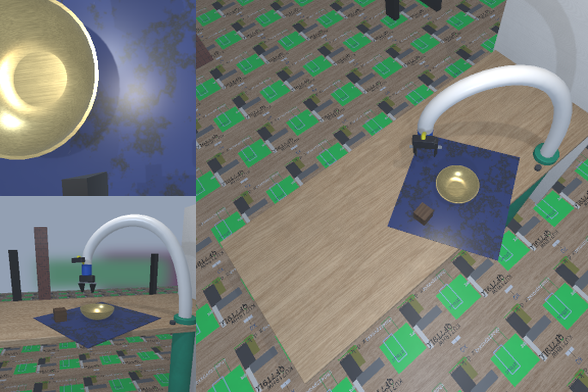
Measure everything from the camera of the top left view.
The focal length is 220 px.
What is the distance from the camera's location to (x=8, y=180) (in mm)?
272

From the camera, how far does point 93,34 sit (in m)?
0.24

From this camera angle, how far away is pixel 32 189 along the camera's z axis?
0.26 m

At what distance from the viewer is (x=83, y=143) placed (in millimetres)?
248
